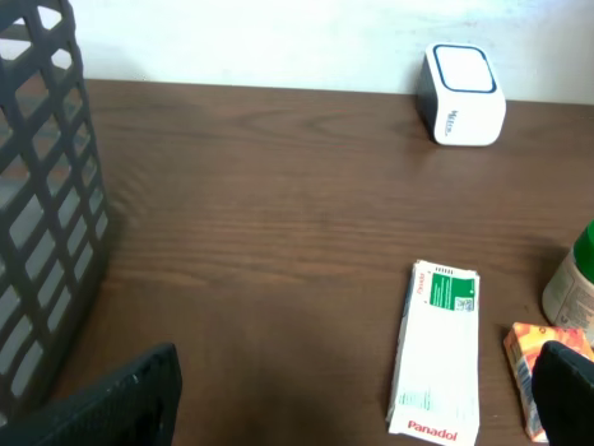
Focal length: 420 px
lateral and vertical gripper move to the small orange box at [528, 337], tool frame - 4.7 inches right, 5.0 inches down.
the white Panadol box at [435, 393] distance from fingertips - 7.2 inches.
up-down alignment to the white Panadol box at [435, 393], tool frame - 5.4 inches down.
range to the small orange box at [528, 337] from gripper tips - 9.1 inches.
